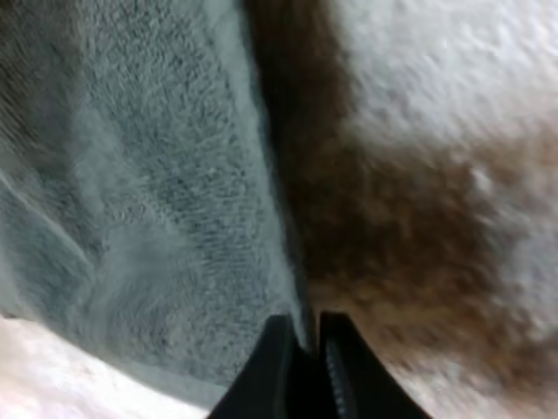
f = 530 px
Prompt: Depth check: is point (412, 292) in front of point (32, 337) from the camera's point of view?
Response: yes

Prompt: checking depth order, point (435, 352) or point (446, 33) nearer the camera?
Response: point (446, 33)

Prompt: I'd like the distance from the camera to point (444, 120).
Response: about 10.1 cm

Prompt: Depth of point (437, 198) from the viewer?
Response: about 10.8 cm

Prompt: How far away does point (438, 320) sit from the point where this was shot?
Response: about 12.0 cm

